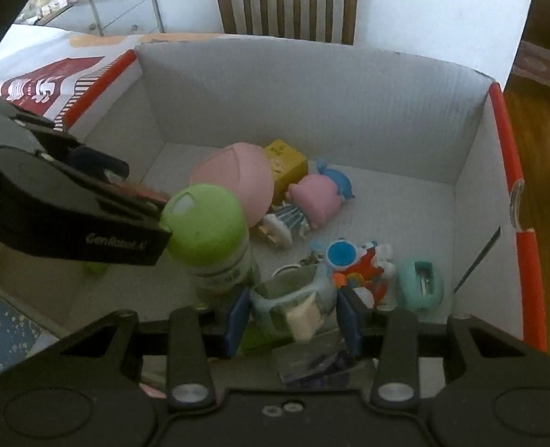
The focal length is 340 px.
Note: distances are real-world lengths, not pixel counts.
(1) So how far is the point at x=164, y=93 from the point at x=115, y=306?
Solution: 177 mm
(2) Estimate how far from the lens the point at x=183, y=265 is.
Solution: 172 mm
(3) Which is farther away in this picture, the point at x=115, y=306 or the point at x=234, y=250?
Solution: The point at x=115, y=306
